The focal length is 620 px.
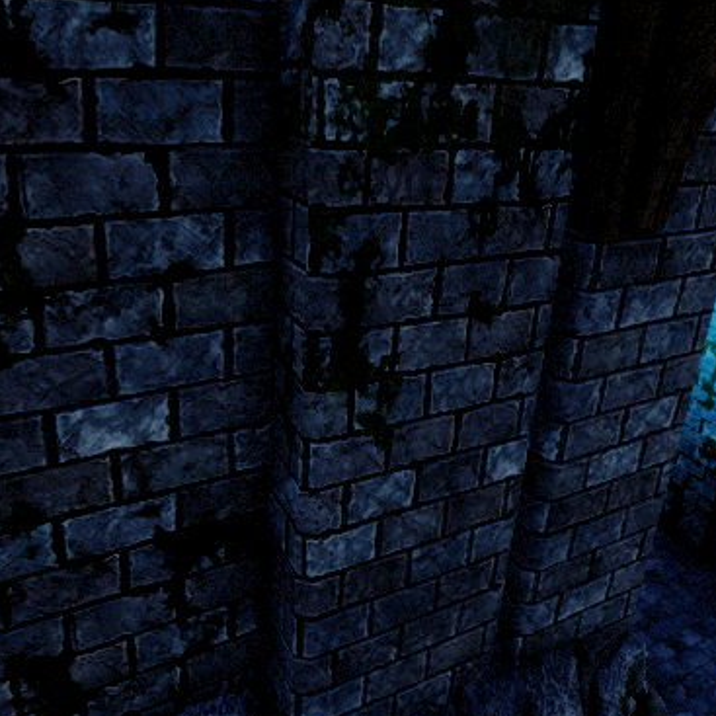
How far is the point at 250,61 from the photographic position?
1678 millimetres

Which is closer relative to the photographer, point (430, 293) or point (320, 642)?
point (430, 293)

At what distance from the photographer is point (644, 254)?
241cm

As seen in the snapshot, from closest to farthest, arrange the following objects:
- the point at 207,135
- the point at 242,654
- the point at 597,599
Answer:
the point at 207,135, the point at 242,654, the point at 597,599

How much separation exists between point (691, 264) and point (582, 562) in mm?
1425

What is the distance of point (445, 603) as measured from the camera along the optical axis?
8.86ft

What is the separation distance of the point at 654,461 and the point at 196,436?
210cm

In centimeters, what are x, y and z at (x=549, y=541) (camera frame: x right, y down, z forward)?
(80, 76, 288)

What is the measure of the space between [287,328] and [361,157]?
599 mm

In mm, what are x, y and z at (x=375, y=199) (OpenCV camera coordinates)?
(47, -457, 1742)

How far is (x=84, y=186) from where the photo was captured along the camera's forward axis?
5.28 feet

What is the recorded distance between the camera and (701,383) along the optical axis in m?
8.17

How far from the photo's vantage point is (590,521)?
298cm

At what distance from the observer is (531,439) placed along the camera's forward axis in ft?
8.94

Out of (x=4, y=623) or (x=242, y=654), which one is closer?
(x=4, y=623)

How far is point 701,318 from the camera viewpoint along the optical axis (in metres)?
2.76

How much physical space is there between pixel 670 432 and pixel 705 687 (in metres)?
5.44

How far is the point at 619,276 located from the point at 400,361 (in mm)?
960

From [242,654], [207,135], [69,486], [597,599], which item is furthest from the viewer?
[597,599]

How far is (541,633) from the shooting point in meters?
3.16

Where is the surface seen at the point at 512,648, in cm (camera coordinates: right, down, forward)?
(69, 130, 315)

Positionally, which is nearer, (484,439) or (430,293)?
(430,293)

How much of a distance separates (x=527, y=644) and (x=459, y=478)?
1184mm
